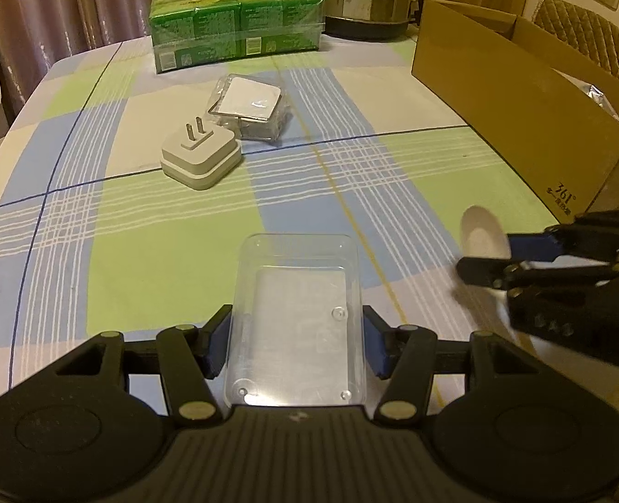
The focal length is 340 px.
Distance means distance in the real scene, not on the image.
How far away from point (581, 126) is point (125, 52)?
0.685 meters

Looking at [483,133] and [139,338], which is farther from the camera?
[483,133]

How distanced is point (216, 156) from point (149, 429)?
26.4 centimetres

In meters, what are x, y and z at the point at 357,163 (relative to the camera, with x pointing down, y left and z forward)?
(-0.084, -0.046, 0.319)

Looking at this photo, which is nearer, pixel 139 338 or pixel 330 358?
pixel 330 358

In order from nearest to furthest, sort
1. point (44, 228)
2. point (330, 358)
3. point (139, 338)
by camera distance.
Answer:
point (330, 358) < point (139, 338) < point (44, 228)

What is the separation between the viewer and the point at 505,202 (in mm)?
300

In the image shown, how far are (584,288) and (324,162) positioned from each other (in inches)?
9.82

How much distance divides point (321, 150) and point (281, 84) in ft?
0.486

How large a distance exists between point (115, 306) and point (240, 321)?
0.126 m

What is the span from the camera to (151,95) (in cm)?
38.6

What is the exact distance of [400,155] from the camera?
1.084 ft

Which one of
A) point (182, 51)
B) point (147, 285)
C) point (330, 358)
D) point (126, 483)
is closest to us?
point (126, 483)

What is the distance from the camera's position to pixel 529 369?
0.240 ft

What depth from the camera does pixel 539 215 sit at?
0.960 ft

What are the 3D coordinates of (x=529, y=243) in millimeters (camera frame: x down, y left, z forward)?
(-3, -141, 189)

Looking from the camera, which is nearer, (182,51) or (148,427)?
(148,427)

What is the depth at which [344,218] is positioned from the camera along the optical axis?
0.275m

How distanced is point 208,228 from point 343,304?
15.1 centimetres

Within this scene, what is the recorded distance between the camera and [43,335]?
19.1 centimetres

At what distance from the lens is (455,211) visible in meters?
0.288

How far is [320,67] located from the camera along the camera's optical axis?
445mm

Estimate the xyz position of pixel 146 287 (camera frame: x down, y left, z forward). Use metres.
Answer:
(0.027, 0.116, 0.226)
